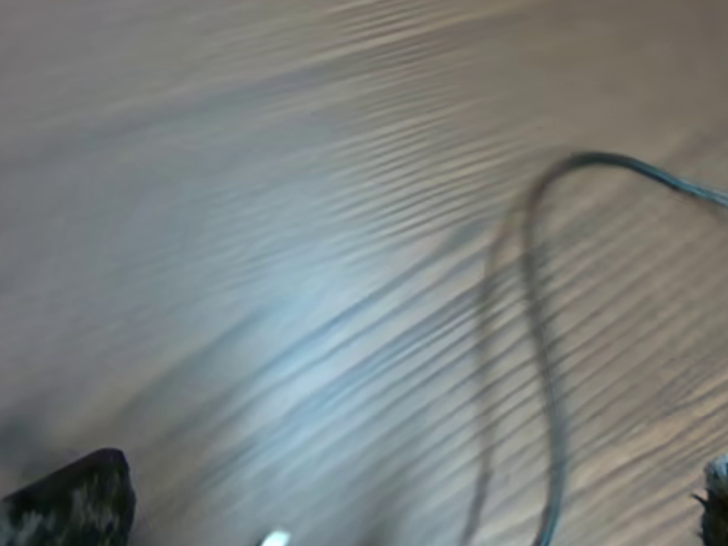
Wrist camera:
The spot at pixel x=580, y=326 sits 0.26 m from the camera.
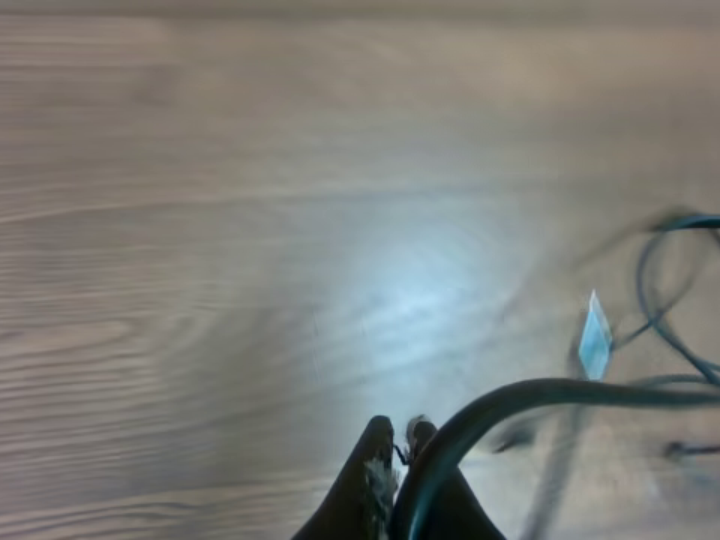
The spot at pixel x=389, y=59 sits 0.43 m from the camera.
